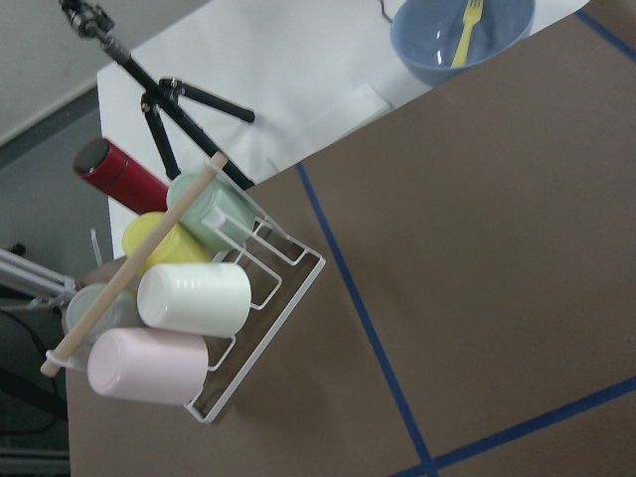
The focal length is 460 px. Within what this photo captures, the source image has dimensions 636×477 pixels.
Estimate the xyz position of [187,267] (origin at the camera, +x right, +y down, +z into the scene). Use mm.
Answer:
(-110, 22, 386)

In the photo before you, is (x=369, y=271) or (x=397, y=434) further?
(x=369, y=271)

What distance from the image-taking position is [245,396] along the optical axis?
0.500 metres

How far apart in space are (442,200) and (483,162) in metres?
0.062

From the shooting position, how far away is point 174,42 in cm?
104.4

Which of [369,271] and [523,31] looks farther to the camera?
[523,31]

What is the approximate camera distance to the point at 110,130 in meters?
0.982

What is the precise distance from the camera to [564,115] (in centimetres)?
50.1

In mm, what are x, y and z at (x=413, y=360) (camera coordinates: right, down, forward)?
(93, 116, 452)

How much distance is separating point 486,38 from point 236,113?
406 millimetres

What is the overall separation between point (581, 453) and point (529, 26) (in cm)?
48.3

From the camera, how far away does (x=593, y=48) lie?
523 mm

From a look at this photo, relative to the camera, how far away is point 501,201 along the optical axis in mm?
488

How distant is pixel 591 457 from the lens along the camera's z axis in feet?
1.211

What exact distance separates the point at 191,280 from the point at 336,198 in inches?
9.50

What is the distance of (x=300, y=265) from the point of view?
0.535 m

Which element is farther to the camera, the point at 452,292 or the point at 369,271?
the point at 369,271

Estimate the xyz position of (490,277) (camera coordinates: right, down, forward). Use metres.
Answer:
(0.170, 0.036, 0.458)

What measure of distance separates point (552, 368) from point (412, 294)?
0.466 feet

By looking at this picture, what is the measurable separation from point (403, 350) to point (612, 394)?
17.8 cm

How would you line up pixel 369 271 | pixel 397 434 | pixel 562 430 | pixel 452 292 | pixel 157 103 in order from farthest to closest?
pixel 157 103 > pixel 369 271 > pixel 452 292 > pixel 397 434 > pixel 562 430

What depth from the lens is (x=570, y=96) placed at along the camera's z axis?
508mm

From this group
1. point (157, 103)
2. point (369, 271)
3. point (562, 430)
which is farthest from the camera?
point (157, 103)
